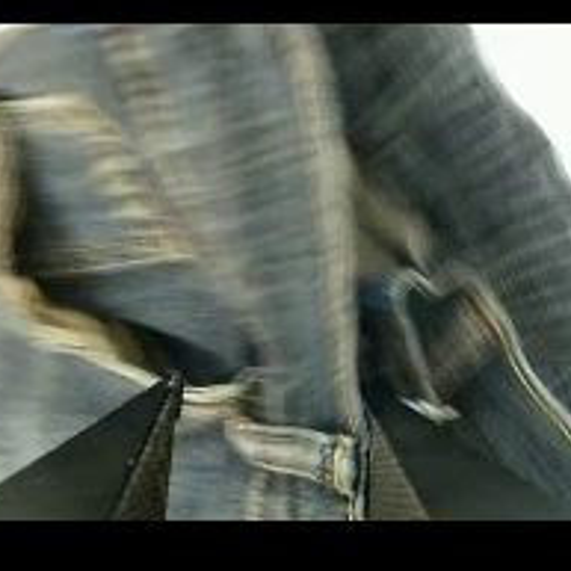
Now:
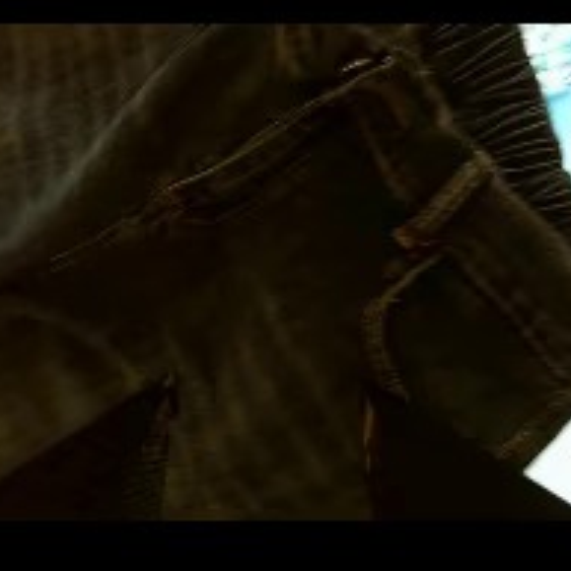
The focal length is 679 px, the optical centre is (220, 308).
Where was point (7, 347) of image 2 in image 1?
out of view
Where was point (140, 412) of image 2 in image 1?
on the gripper
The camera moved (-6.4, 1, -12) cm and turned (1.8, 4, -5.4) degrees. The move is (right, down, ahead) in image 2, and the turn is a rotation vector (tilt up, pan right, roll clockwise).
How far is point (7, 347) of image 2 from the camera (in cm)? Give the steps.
Match in image 1: out of view, so can't triangulate
Estimated depth ≈ 44.8 cm
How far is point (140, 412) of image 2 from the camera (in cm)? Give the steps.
Match in image 1: it moves with the camera, so can't triangulate
Estimated depth ≈ 14.0 cm
